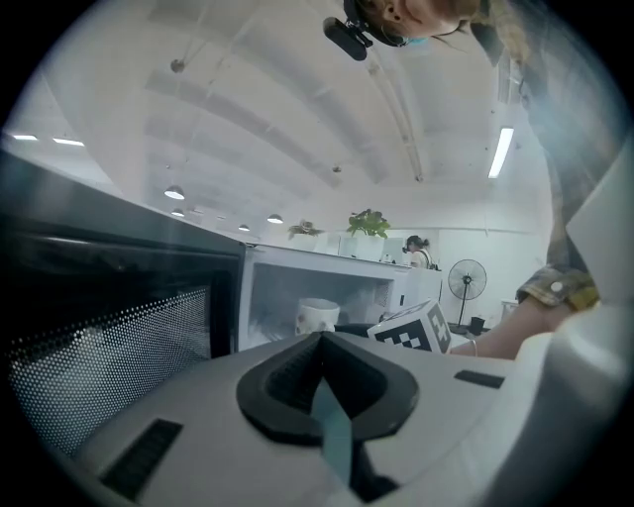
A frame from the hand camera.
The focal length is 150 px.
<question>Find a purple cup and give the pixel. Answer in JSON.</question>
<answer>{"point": null}</answer>
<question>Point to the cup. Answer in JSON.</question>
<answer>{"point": [318, 315]}</answer>
